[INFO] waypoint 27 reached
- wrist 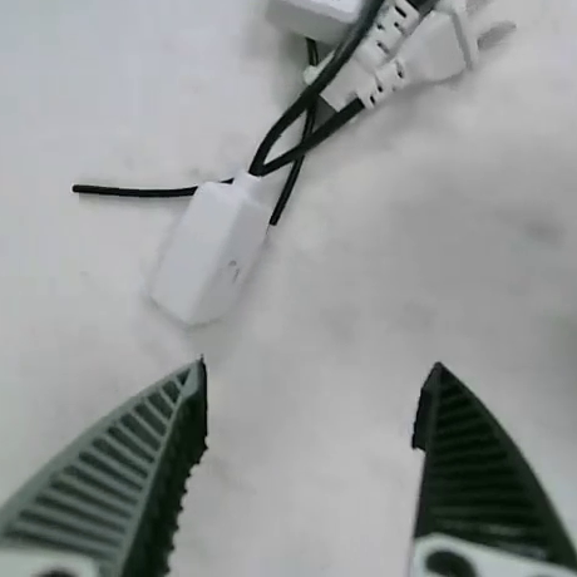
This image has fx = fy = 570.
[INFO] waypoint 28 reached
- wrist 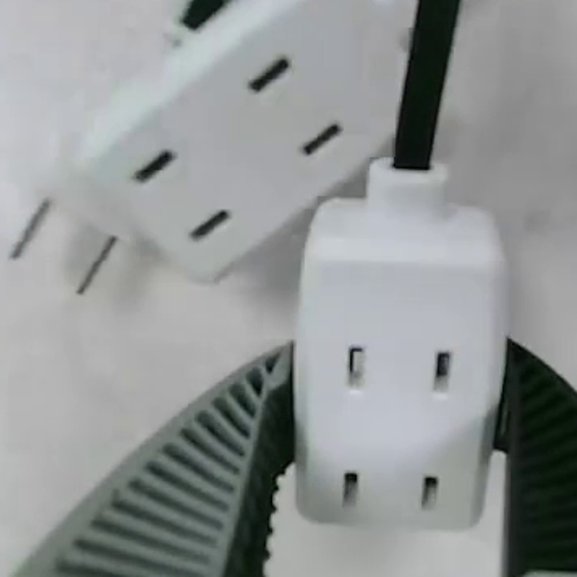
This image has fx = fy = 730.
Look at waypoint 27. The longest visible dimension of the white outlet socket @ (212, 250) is 5.6 centimeters.
